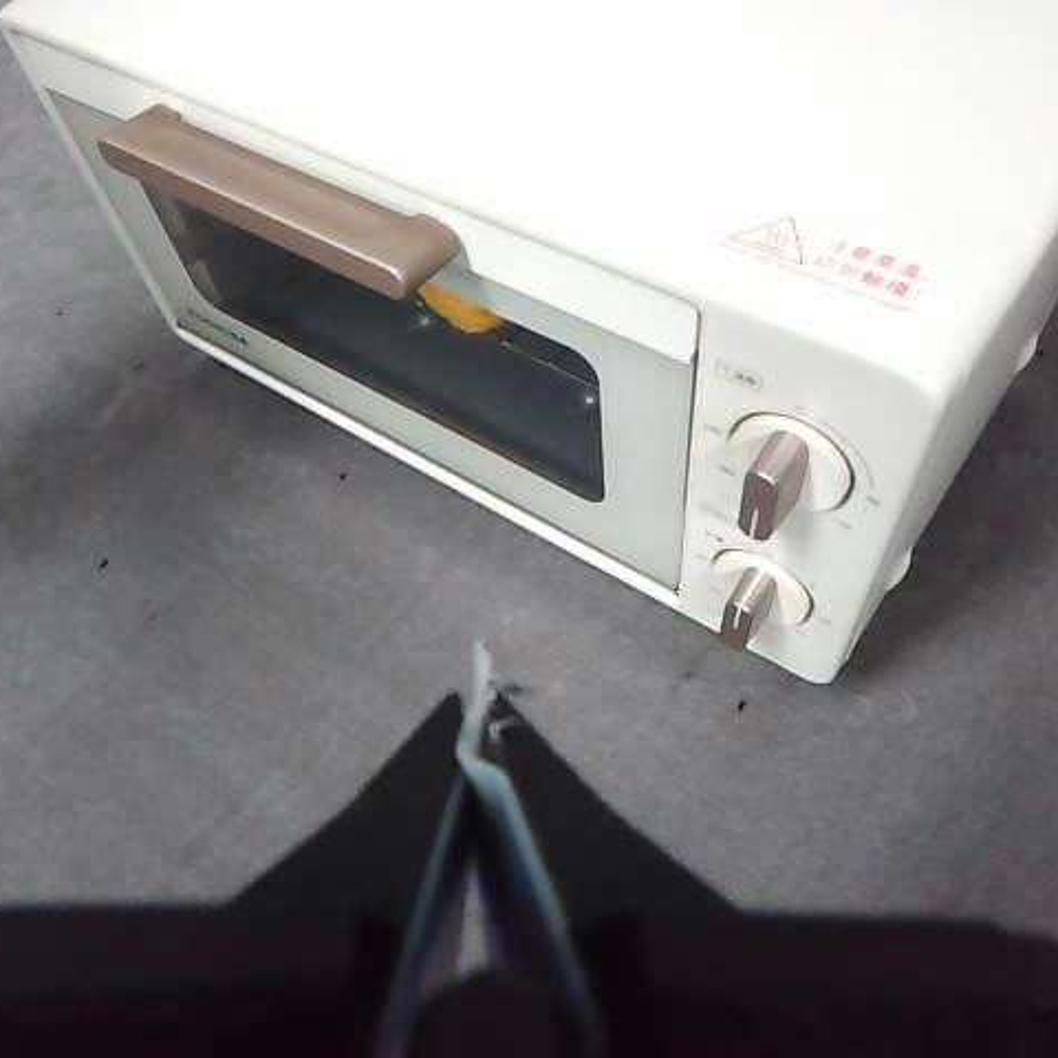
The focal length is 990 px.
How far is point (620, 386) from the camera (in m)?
0.304
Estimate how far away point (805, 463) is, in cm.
27.2
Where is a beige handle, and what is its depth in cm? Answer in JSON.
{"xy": [389, 252], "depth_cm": 28.6}
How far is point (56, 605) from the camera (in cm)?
46.4
